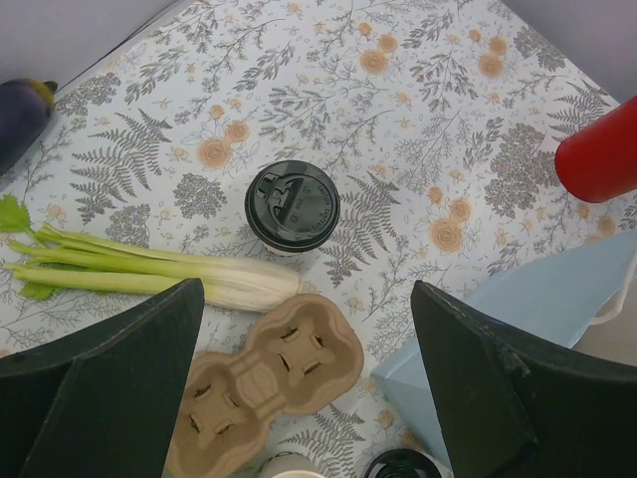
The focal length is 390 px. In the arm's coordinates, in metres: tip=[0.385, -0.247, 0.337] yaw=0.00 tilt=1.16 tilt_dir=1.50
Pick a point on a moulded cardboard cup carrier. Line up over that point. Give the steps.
Moulded cardboard cup carrier: at (263, 383)
Going straight down, the gripper lands at: (270, 329)
Gap right in the picture ≈ -0.005 m
Gap up in the picture ≈ -0.051 m
Picture right, in the arm's axes = (cos(yaw), sin(yaw)) = (cos(0.00), sin(0.00)) = (1.000, 0.000)
Picture up, in the arm's axes = (-sin(yaw), cos(yaw)) = (0.000, 1.000)
Move = gap right × picture right + gap up × picture up = -0.005 × (1.000, 0.000) + (-0.051) × (0.000, 1.000) = (-0.005, -0.051) m
New position = tip + move = (0.385, -0.247) + (-0.005, -0.051) = (0.380, -0.298) m
Distance to move = √((-0.005)² + (-0.051)²) = 0.051 m
Lined up already (within 0.02 m)? 0.051 ≥ 0.02, so no
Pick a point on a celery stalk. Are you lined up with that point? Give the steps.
Celery stalk: at (149, 271)
Going straight down, the gripper lands at: (270, 329)
Gap right in the picture ≈ -0.129 m
Gap up in the picture ≈ 0.061 m
Picture right, in the arm's axes = (cos(yaw), sin(yaw)) = (cos(0.00), sin(0.00)) = (1.000, 0.000)
Picture up, in the arm's axes = (-sin(yaw), cos(yaw)) = (0.000, 1.000)
Move = gap right × picture right + gap up × picture up = -0.129 × (1.000, 0.000) + 0.061 × (0.000, 1.000) = (-0.129, 0.061) m
New position = tip + move = (0.385, -0.247) + (-0.129, 0.061) = (0.256, -0.186) m
Distance to move = √((-0.129)² + 0.061²) = 0.143 m
Lined up (within 0.02 m)? 0.143 ≥ 0.02, so no
